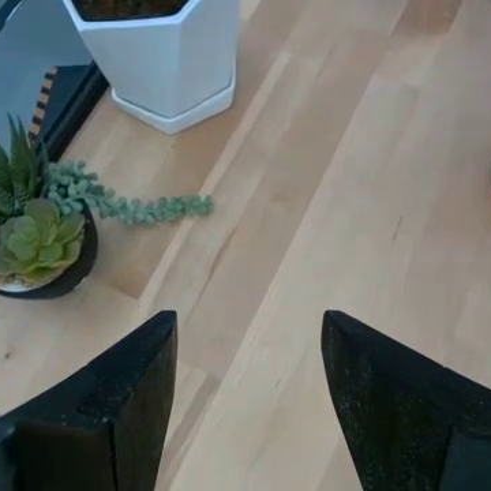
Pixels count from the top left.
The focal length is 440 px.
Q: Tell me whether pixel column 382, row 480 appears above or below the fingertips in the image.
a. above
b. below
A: b. below
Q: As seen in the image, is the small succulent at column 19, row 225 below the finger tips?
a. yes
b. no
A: b. no
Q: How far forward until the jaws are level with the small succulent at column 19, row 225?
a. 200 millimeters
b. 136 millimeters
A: a. 200 millimeters
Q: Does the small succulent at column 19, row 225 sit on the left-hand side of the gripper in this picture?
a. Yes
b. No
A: a. Yes
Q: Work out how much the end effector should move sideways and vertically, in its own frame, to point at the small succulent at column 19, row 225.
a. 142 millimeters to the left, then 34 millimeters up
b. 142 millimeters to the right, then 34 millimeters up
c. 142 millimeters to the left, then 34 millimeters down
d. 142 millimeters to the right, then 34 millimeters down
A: c. 142 millimeters to the left, then 34 millimeters down
